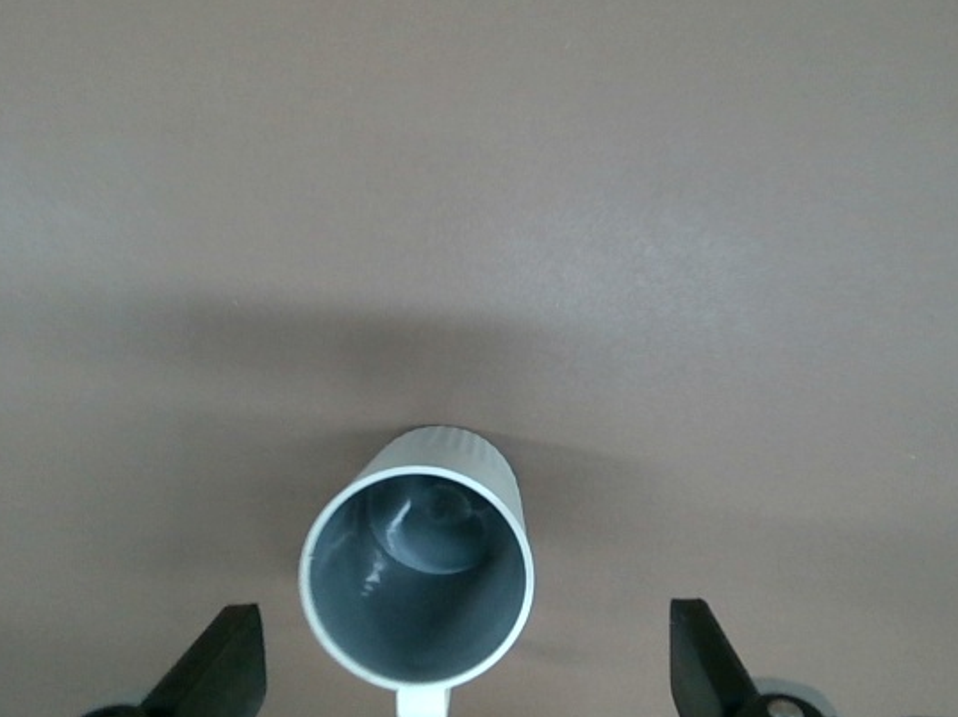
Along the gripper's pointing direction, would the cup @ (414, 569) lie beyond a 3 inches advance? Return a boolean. true
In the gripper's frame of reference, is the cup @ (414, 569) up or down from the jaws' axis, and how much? 2.3 inches down
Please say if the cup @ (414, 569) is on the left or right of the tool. left
